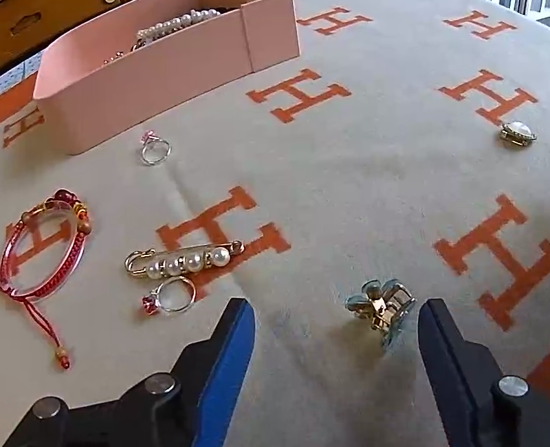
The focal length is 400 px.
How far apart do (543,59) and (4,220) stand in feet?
1.254

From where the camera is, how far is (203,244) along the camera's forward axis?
0.169 meters

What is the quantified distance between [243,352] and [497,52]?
0.260 m

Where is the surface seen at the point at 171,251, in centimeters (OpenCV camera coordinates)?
(-4.5, 1.2, 17.0)

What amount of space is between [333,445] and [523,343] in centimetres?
7.5

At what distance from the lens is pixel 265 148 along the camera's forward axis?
20.3 centimetres

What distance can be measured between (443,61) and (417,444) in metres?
0.228

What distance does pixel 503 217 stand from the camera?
15.0cm

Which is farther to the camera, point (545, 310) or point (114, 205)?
point (114, 205)

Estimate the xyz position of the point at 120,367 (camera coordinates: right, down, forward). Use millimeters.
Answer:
(-62, 56, 141)

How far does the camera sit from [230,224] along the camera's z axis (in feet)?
0.574

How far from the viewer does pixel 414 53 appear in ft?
0.796

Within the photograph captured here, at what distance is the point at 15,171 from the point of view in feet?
0.797

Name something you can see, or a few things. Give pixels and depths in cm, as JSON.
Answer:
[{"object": "orange-and-grey blanket", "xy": [398, 184], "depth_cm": 17.2}]

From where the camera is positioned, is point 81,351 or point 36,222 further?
point 36,222

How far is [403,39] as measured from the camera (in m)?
0.258

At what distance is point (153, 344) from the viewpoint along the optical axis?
145mm

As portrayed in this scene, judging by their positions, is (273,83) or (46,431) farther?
(273,83)
